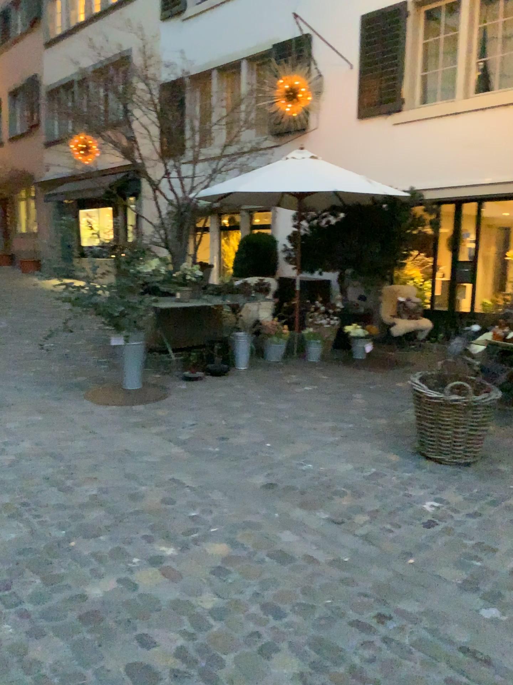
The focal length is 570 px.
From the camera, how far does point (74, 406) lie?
446cm

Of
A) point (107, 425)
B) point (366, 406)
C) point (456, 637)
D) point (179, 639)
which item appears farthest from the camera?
point (366, 406)

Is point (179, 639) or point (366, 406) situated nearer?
point (179, 639)

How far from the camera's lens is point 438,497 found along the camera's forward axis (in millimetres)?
3211

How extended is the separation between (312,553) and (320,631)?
54cm

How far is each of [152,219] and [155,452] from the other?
209 centimetres

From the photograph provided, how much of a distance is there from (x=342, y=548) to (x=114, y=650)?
1150 millimetres

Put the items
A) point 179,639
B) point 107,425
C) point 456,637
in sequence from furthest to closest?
1. point 107,425
2. point 456,637
3. point 179,639

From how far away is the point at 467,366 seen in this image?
484cm

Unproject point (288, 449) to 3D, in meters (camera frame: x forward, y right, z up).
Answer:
(3.82, 0.22, -0.77)

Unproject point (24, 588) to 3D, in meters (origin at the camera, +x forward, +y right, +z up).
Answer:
(2.14, -0.88, -0.96)

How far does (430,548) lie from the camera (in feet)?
8.71

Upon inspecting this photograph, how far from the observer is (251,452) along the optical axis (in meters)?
3.75

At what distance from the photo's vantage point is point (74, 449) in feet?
11.7

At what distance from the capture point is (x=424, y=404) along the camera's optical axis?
369 cm

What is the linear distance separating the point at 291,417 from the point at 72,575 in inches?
97.3

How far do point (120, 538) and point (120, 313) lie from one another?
2.46 meters

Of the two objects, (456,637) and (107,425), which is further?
(107,425)

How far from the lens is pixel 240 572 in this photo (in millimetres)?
2326

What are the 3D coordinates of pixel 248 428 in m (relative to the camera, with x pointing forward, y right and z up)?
(4.20, -0.05, -0.69)

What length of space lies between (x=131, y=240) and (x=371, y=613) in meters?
3.69

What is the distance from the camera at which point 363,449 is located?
3.88m
